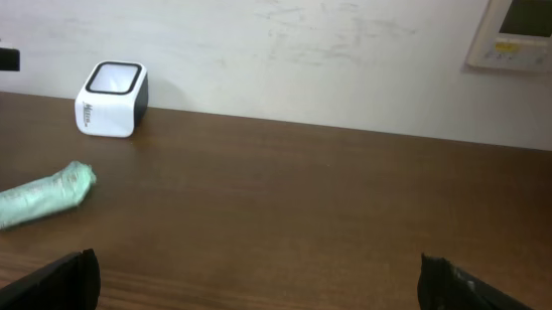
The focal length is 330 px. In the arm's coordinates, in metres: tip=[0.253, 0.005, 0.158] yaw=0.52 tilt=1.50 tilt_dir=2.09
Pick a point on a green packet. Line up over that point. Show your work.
Green packet: pixel (53, 193)
Spot straight below the gripper: below the picture
Error right in the picture ≈ -0.195 m
Error up in the picture ≈ 0.204 m
Picture right, in the arm's axes = (cos(yaw), sin(yaw)) = (cos(0.52), sin(0.52)) = (0.868, 0.497)
Picture up, in the arm's axes = (-sin(yaw), cos(yaw)) = (-0.497, 0.868)
Move = error right × picture right + error up × picture up = -0.195 × (0.868, 0.497) + 0.204 × (-0.497, 0.868) = (-0.271, 0.080) m
Target = tip + move = (0.253, 0.005) + (-0.271, 0.080) = (-0.018, 0.085) m
Distance to move = √((-0.271)² + 0.080²) = 0.283 m
Lined up to begin with (within 0.02 m)? 0.283 ≥ 0.02, so no
